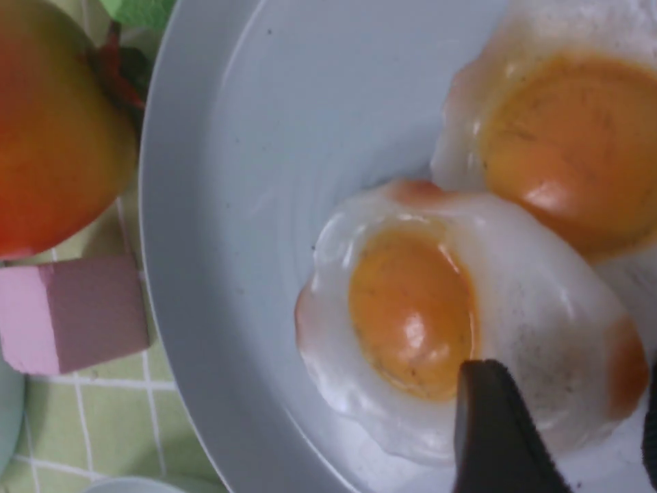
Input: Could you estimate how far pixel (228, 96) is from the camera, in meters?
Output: 0.184 meters
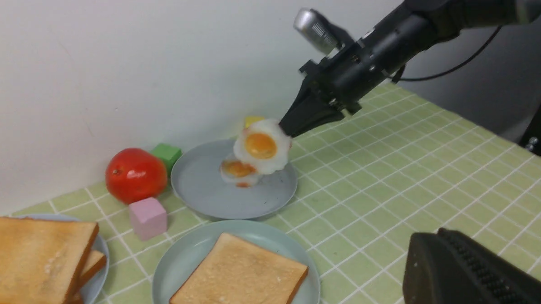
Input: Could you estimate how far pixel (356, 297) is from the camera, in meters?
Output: 0.502 meters
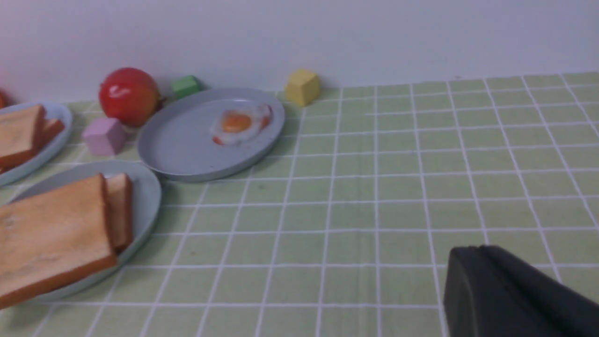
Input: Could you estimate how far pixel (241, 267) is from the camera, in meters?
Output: 0.390 meters
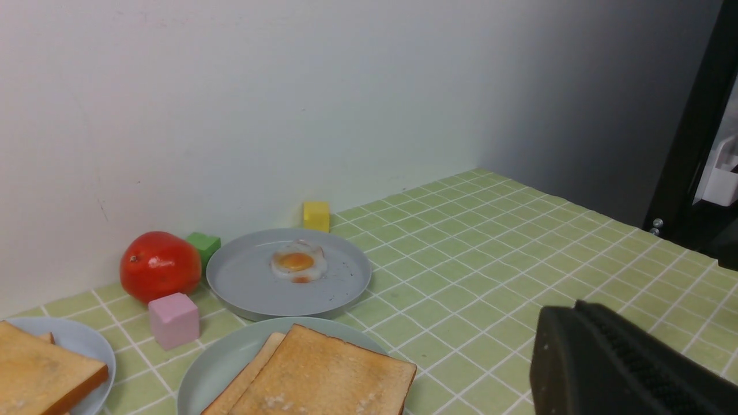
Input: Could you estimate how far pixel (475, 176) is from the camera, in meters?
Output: 1.119 meters
